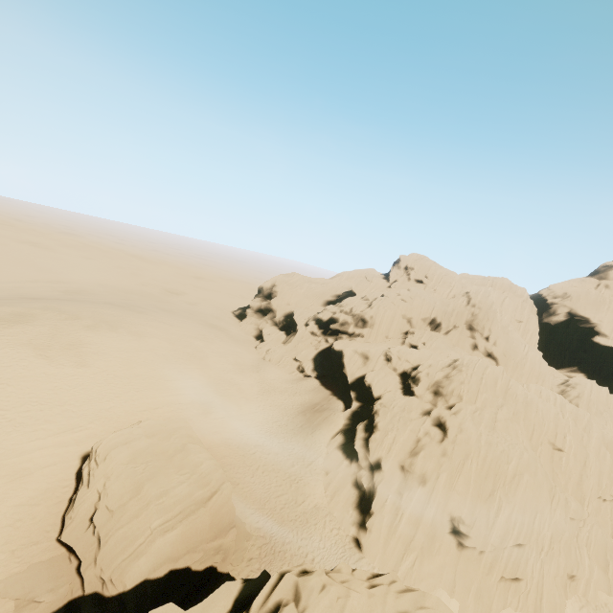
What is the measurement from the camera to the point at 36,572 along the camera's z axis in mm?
15242

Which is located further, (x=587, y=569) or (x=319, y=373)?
(x=319, y=373)

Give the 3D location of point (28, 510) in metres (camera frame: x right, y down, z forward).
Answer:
(-15.72, 11.50, 17.31)

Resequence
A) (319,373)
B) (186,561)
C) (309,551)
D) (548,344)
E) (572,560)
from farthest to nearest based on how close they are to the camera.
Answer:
1. (548,344)
2. (319,373)
3. (572,560)
4. (309,551)
5. (186,561)

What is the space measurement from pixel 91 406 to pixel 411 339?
138 feet

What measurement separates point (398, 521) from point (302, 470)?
9405 mm

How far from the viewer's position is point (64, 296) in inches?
2432

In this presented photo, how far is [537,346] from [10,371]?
251 feet

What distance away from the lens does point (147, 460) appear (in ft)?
61.9

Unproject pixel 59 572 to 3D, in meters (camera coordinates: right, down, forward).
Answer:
(-12.53, 13.50, 15.57)

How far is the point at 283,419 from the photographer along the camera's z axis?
3694 cm

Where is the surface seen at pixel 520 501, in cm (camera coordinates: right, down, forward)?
(1634, 1487, 2339)

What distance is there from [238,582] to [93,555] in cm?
1024

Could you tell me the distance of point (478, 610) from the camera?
20.7 m

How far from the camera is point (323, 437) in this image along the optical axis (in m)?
33.7

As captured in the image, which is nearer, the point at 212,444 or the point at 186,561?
the point at 186,561

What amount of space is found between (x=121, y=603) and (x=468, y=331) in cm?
5269

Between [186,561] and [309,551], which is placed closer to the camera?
[186,561]

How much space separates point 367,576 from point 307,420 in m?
25.6

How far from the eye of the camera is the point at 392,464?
27.0m

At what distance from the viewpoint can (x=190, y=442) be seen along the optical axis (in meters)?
21.5

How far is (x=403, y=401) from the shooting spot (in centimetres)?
3397

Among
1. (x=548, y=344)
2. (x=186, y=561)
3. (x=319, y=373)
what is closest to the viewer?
(x=186, y=561)
